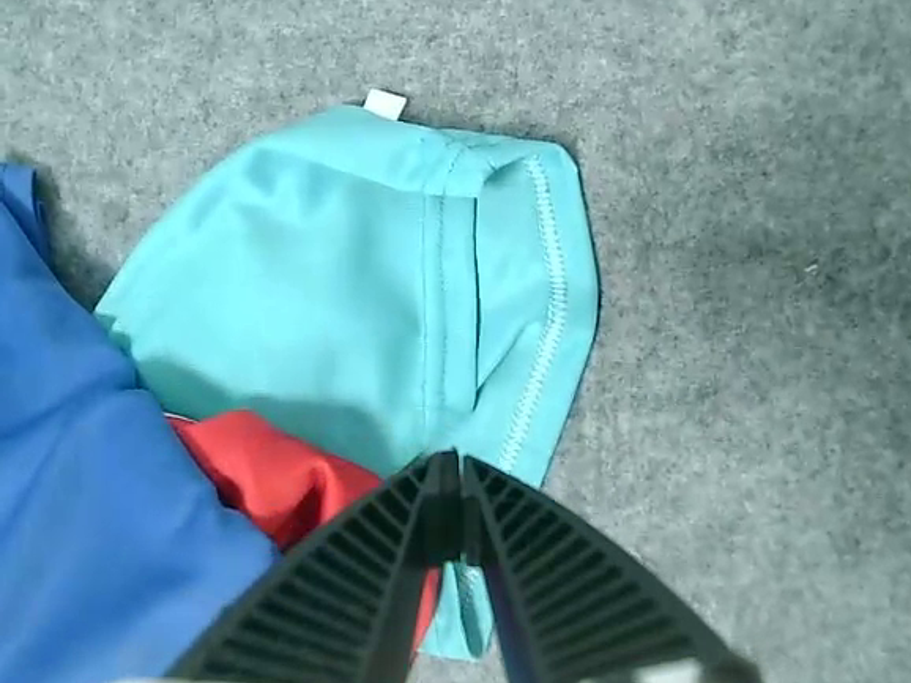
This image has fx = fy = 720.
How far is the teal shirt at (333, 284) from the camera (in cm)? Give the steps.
Actual size ≈ 14.4 cm
Endpoints: (136, 248), (594, 332)
Size in the image = √((594 - 136)² + (332 - 248)²) = 466 px
Distance = focal length · actual size / size in the image = 720 · 14.4 / 466 = 22.2 cm
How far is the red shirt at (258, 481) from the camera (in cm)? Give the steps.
Actual size ≈ 2.3 cm
Endpoints: (243, 513), (283, 433)
Size in the image = √((283 - 243)² + (513 - 433)²) = 89 px
Distance = focal length · actual size / size in the image = 720 · 2.3 / 89 = 18.6 cm
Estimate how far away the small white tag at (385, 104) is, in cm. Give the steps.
Actual size ≈ 1.2 cm
Endpoints: (365, 97), (403, 110)
Size in the image = √((403 - 365)² + (110 - 97)²) = 40 px
Distance = focal length · actual size / size in the image = 720 · 1.2 / 40 = 21.6 cm
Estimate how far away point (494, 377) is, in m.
0.215
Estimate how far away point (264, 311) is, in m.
0.216
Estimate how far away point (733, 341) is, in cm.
21.6
